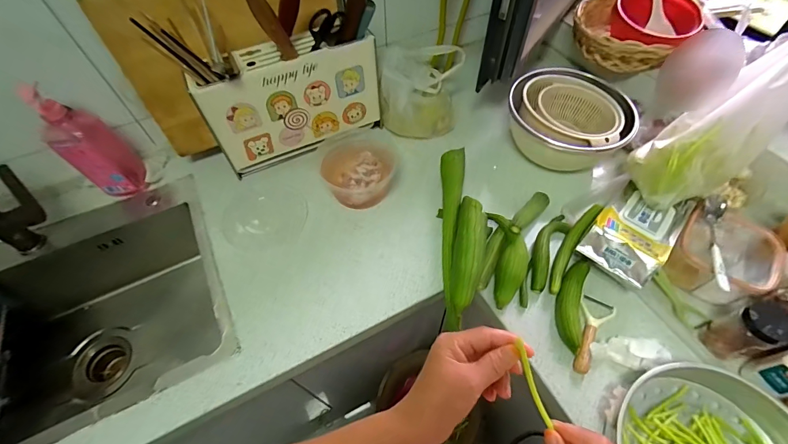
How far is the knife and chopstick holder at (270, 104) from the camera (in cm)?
75.1
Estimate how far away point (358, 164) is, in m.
0.75
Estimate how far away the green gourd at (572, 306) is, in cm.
61.6
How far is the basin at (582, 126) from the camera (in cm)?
78.4
